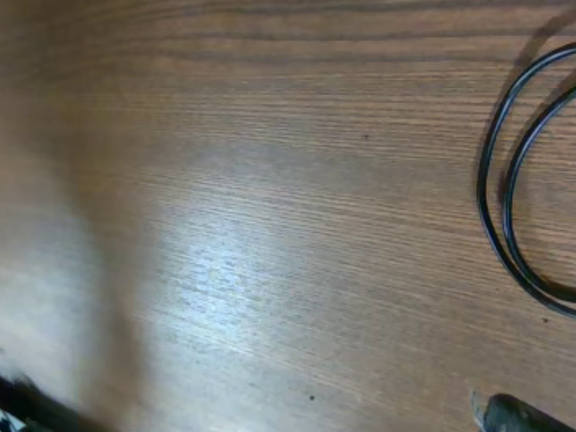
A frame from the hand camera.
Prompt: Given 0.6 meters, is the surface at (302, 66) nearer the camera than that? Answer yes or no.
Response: Yes.

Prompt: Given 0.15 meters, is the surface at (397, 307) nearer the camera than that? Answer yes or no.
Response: No.

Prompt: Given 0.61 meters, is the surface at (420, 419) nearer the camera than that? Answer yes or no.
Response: Yes.

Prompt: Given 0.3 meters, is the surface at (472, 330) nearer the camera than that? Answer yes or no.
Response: Yes.

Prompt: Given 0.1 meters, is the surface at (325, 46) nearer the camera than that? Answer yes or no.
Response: No.

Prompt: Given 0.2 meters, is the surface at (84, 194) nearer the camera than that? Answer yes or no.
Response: No.

